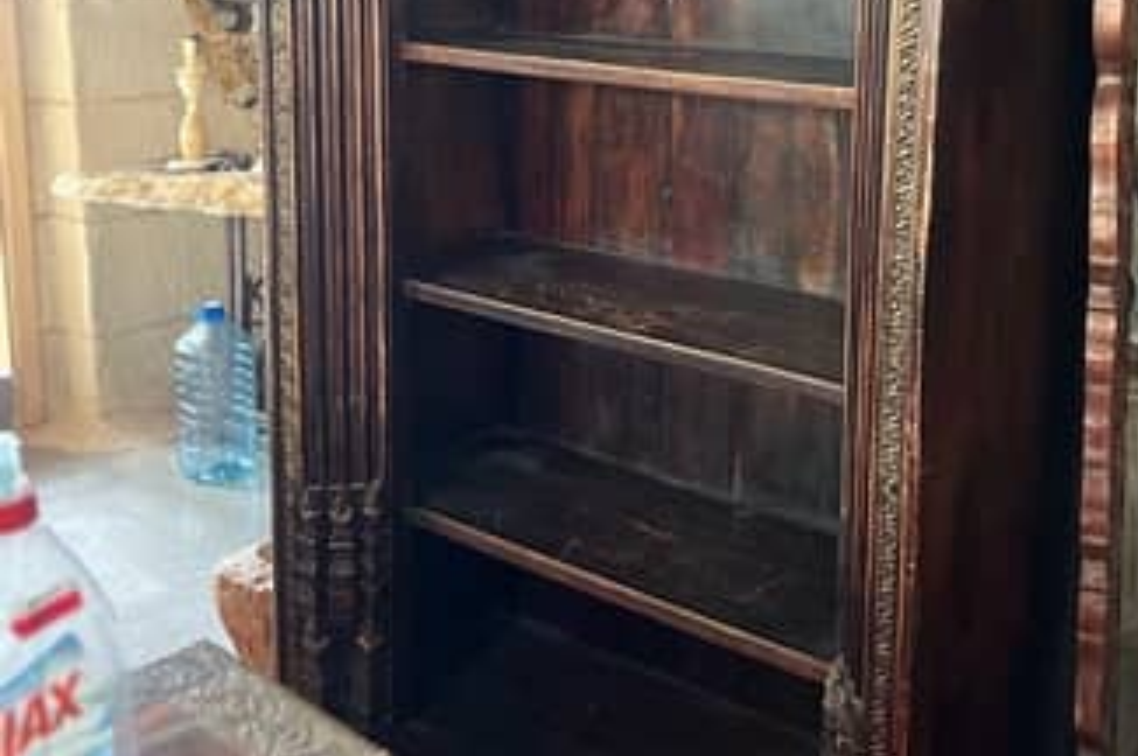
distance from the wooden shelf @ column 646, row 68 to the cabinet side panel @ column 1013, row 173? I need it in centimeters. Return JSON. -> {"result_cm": 46.3}
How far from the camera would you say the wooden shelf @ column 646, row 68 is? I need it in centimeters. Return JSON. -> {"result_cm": 221.6}
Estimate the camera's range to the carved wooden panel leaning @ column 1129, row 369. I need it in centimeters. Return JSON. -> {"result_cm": 213.5}
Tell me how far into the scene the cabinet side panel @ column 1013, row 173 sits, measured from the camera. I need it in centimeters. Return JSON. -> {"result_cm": 204.9}
